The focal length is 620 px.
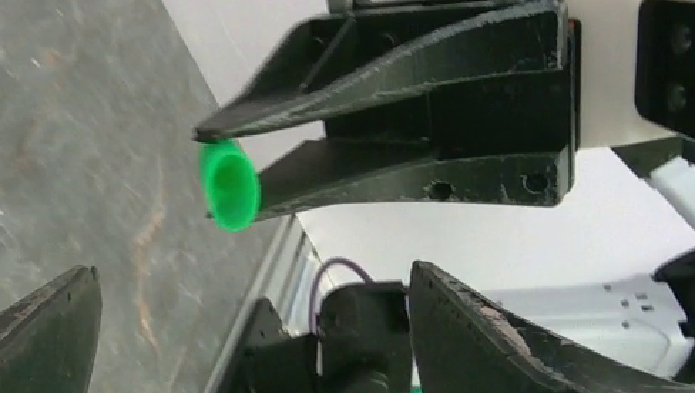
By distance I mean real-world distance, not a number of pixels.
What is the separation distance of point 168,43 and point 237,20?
10.0 cm

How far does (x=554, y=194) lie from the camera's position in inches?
8.99

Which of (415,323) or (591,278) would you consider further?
(591,278)

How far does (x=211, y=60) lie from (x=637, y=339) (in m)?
0.518

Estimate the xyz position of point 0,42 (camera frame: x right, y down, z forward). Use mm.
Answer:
(-231, -104, 382)

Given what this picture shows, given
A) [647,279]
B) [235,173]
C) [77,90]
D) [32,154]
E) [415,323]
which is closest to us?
[415,323]

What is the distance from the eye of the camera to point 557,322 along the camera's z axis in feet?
1.526

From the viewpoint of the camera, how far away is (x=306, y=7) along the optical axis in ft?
2.279

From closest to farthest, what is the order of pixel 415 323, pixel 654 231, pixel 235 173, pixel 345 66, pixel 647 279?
1. pixel 415 323
2. pixel 235 173
3. pixel 345 66
4. pixel 647 279
5. pixel 654 231

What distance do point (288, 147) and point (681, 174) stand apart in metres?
0.463

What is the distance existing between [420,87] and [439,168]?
0.031 m

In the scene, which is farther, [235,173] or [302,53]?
[302,53]

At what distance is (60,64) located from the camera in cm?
43.8

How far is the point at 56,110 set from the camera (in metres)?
0.413

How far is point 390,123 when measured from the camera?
0.816ft

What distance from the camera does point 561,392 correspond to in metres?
0.078

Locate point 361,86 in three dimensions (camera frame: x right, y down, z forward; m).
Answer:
(0.004, -0.036, 0.206)

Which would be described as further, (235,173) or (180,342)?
(180,342)

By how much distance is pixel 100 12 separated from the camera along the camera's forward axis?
523 mm

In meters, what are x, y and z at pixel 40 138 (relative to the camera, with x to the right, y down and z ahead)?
(-0.205, -0.039, 0.386)

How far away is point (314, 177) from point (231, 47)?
0.535 m

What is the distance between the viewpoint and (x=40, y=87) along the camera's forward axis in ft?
1.331

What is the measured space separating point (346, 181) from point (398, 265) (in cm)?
61.2
